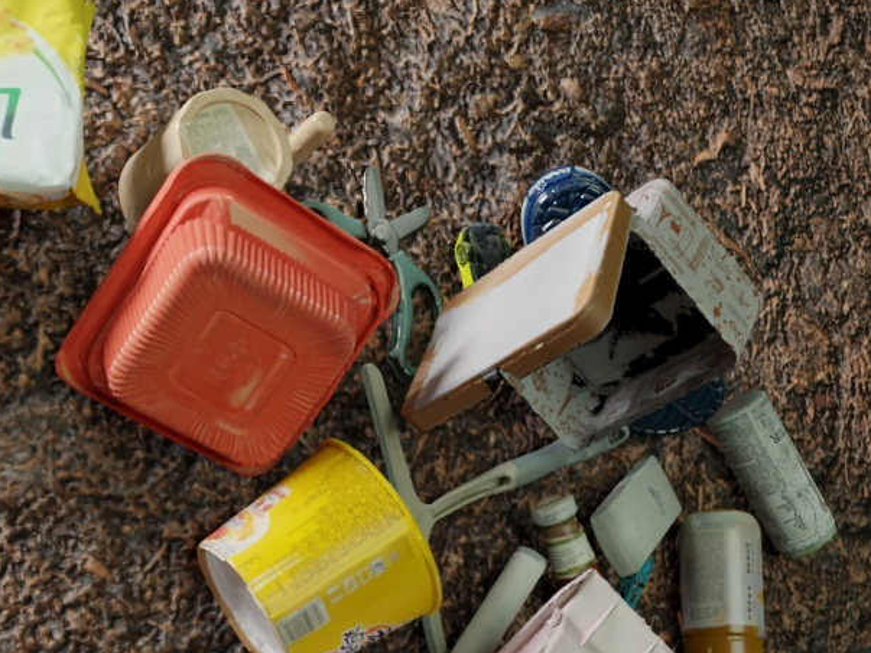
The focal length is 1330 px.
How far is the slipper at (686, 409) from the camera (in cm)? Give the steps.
Opposite edges: (547, 171), (692, 429)
Real span across the line of sight ≈ 24.1 cm
Span in pixels = √((692 - 547)² + (429 - 171)²) = 296 px
Distance = focal length · real span / span in pixels = 1330 · 24.1 / 296 = 108.3 cm
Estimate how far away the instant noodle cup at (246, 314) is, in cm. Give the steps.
Opposite edges: (299, 201), (153, 430)
Real span across the line of sight ≈ 17.1 cm
Span in pixels = √((299 - 153)² + (430 - 201)²) = 272 px
Distance = focal length · real span / span in pixels = 1330 · 17.1 / 272 = 83.6 cm
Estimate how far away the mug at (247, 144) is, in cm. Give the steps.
Opposite edges: (120, 173), (336, 120)
Real span across the line of sight ≈ 14.9 cm
Span in pixels = √((336 - 120)² + (173 - 120)²) = 222 px
Distance = focal length · real span / span in pixels = 1330 · 14.9 / 222 = 89.3 cm
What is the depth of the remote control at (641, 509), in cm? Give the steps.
Opposite edges: (667, 478), (604, 555)
Real span across the line of sight ≈ 8.0 cm
Span in pixels = √((667 - 604)² + (555 - 478)²) = 99 px
Distance = focal length · real span / span in pixels = 1330 · 8.0 / 99 = 107.5 cm
